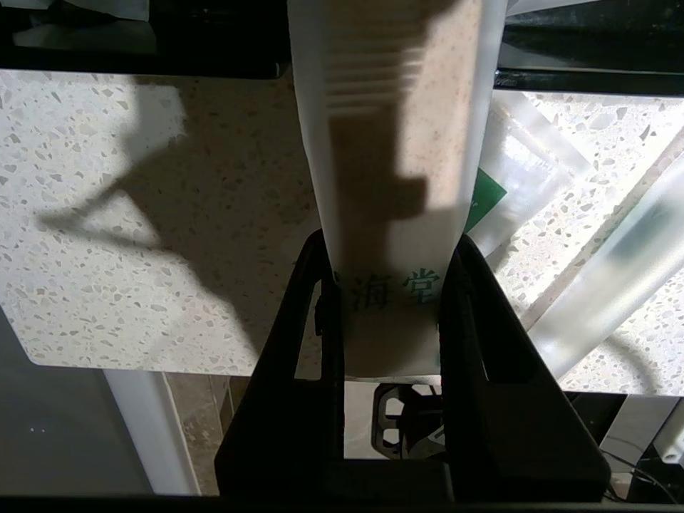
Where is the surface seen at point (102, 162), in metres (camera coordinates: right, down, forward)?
(-0.087, -0.035, 0.172)

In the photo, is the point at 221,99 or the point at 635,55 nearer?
the point at 635,55

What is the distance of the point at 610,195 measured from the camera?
0.170 metres

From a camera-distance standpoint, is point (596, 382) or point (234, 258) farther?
point (596, 382)

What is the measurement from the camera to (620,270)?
0.599ft

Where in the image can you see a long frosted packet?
(391, 142)

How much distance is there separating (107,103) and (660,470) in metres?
0.629

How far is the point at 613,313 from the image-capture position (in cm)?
19.0

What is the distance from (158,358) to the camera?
23.4 cm

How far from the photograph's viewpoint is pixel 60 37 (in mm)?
107

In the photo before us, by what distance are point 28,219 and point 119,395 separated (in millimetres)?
526

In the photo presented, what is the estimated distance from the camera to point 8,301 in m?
0.215

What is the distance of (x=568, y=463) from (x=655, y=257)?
14.9 cm

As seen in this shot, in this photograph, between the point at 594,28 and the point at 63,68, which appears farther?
the point at 594,28

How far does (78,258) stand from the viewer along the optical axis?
7.83 inches

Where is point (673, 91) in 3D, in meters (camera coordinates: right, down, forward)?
(0.070, -0.035, 0.097)

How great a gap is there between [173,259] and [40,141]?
0.208 ft

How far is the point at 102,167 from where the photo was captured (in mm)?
173
